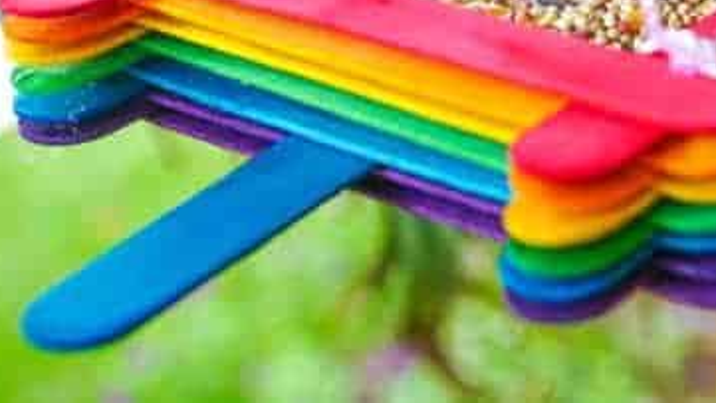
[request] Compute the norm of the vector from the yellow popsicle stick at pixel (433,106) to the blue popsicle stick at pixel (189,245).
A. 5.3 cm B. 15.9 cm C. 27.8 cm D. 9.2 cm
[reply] A. 5.3 cm
